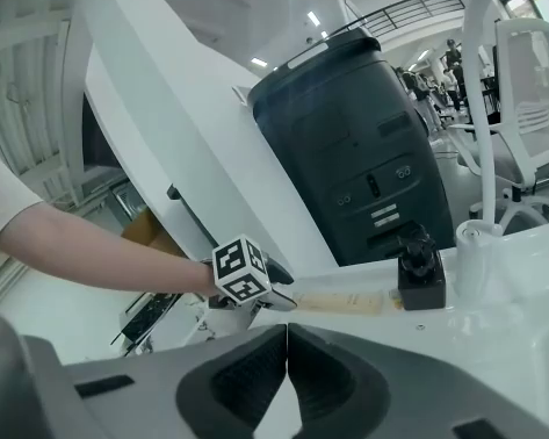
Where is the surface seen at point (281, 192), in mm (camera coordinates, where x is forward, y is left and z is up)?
(532, -21, 83)

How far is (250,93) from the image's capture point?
0.510 metres

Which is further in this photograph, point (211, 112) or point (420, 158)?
point (420, 158)

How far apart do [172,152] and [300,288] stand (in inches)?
19.13

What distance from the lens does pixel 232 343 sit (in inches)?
2.78

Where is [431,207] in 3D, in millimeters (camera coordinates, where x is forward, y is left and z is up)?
(523, -589, 62)

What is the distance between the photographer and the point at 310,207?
65.6 centimetres

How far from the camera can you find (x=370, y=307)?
10.51 inches

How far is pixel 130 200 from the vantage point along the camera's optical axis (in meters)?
1.688

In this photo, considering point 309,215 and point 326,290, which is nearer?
point 326,290

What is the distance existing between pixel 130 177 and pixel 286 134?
45.76 inches

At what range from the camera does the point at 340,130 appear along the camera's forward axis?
51.6 cm

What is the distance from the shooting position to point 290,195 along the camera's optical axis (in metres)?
0.568

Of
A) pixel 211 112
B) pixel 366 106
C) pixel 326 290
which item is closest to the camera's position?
pixel 326 290

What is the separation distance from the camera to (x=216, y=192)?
434mm

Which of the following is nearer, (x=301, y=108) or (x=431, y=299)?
(x=431, y=299)

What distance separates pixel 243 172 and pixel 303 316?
0.366 metres

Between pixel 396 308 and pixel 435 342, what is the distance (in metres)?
0.086

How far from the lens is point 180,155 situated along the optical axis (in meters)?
0.421

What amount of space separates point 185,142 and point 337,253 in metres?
0.656

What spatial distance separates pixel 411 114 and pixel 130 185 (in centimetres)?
245.1

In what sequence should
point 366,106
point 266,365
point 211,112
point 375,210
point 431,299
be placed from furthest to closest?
point 375,210 → point 366,106 → point 211,112 → point 431,299 → point 266,365

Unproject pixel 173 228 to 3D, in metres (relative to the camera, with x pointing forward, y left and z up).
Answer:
(1.159, 0.713, -0.049)
